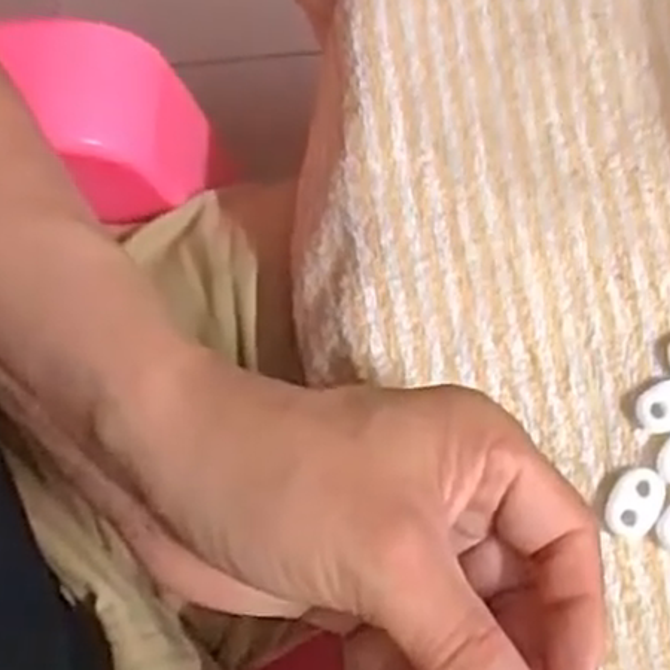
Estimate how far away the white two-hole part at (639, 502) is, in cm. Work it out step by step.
Opposite edges: (635, 467), (635, 538)
True size ≈ 2.2 cm
Size in the image = 538 − 467 = 71 px
Focal length ≈ 1060 px
Distance = focal length × true size ÷ size in the image = 1060 × 2.2 ÷ 71 = 32.8 cm
